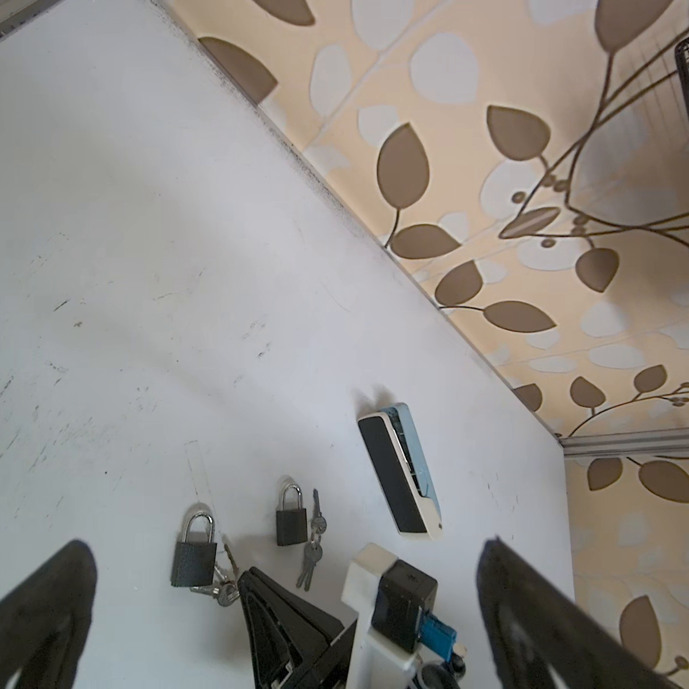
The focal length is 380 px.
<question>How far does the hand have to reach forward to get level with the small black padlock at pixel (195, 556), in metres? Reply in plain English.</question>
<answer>The forward offset of the small black padlock at pixel (195, 556) from the gripper's fingertips along the approach axis is 0.138m.</answer>
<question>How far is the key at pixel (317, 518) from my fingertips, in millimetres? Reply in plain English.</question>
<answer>From the fingertips, the distance to the key at pixel (317, 518) comes to 320mm.</answer>
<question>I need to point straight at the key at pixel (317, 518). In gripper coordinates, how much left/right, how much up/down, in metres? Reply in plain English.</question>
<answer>To center the key at pixel (317, 518) on the tool axis, the gripper moves 0.034m right and 0.236m down.</answer>
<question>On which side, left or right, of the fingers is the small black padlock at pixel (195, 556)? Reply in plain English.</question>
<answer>The small black padlock at pixel (195, 556) is positioned to the gripper's left.</answer>
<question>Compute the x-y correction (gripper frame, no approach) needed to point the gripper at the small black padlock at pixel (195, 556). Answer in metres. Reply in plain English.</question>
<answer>Aligning the claw with the small black padlock at pixel (195, 556) in gripper coordinates takes 0.070m left and 0.184m down.</answer>
